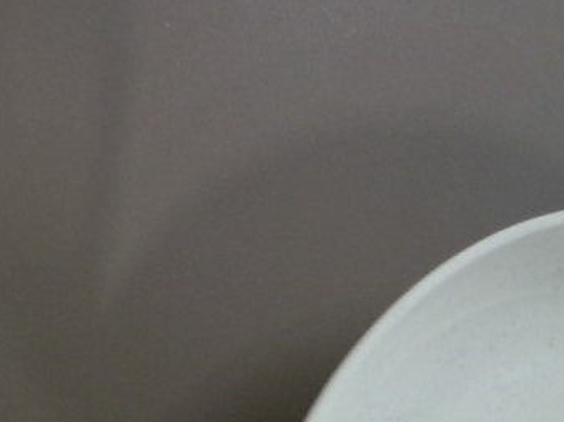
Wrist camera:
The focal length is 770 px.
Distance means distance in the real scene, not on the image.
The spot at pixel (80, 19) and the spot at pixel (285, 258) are 8.3 cm apart.
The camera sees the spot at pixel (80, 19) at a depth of 20.0 cm.
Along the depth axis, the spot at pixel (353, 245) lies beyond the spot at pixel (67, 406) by 3.2 cm.
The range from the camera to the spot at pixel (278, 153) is 21.7 cm.
